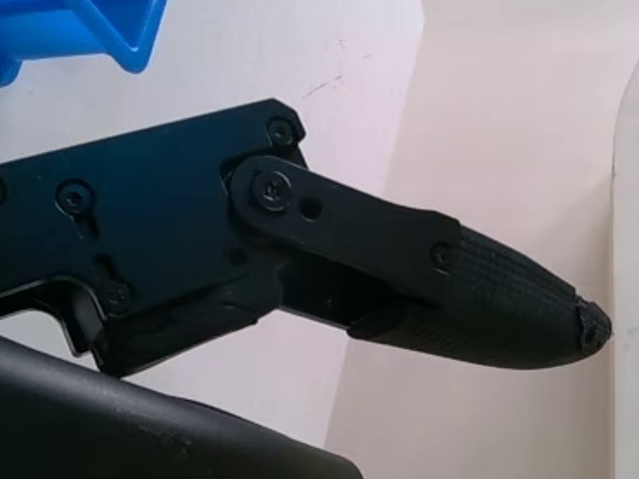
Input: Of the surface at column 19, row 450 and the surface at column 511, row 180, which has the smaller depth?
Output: surface at column 19, row 450
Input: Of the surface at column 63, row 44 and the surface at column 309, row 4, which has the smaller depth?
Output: surface at column 63, row 44
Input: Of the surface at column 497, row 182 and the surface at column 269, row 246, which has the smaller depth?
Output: surface at column 269, row 246
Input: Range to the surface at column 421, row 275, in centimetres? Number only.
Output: 9.7
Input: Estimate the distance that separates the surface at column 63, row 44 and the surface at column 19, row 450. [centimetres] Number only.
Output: 21.5
